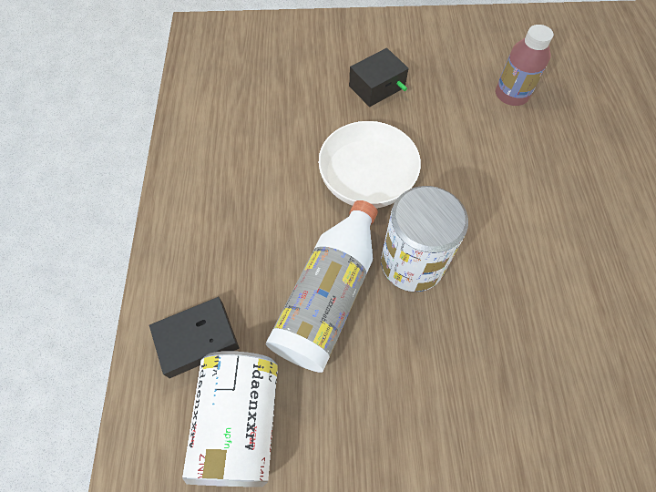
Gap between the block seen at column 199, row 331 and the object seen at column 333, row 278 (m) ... 0.034
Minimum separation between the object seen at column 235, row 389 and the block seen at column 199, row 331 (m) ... 0.009
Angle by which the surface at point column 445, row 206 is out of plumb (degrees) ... 90
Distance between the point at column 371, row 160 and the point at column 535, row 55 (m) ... 0.241
